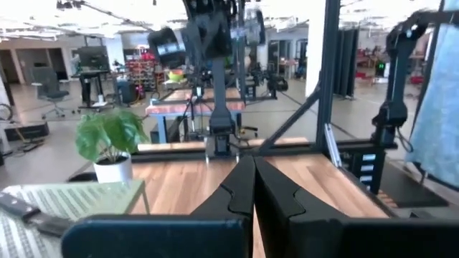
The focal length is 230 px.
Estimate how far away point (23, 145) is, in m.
3.444
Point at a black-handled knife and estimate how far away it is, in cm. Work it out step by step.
Pixel: (51, 225)
Endpoints: (29, 224), (37, 207)
Span in pixels = sqrt((37 - 29)^2 + (224 - 207)^2) = 19 px
Physical span ≈ 2.5 cm
Distance from the camera = focal length * physical span / span in pixels = 230 * 2.5 / 19 = 30.3 cm
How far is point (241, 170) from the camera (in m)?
0.089
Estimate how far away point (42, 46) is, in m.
4.432
